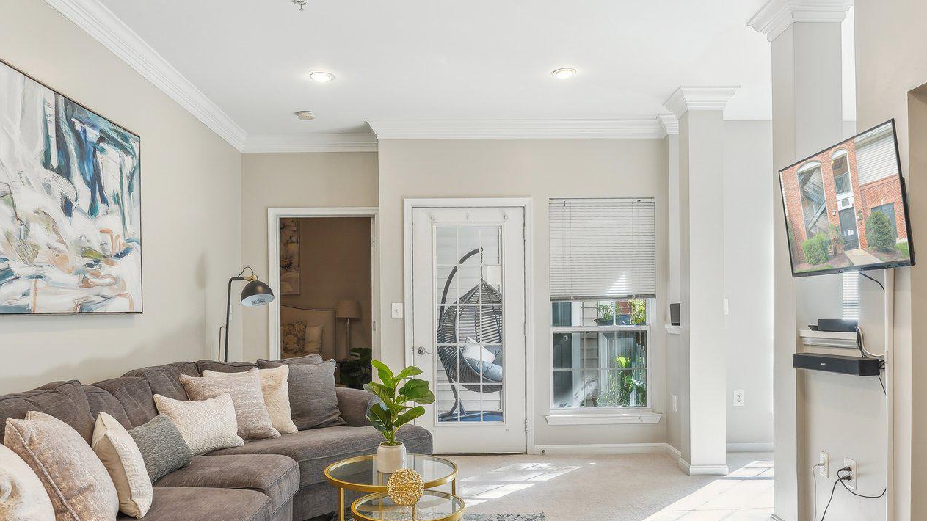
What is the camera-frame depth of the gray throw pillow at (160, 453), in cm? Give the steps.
Opposite edges: (152, 418), (179, 468)
Actual span across the line of sight ~ 23.3 cm
Span in the image = sqrt((179 - 152)**2 + (468 - 418)**2) = 57 px
Focal length ~ 700 px
Distance = focal length * actual span / span in the image = 700 * 23.3 / 57 = 286.1 cm
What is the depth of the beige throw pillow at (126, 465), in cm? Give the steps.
Opposite edges: (100, 412), (144, 515)
Actual span across the line of sight ~ 37.5 cm
Span in the image = sqrt((144 - 100)**2 + (515 - 412)**2) = 112 px
Distance = focal length * actual span / span in the image = 700 * 37.5 / 112 = 234.4 cm
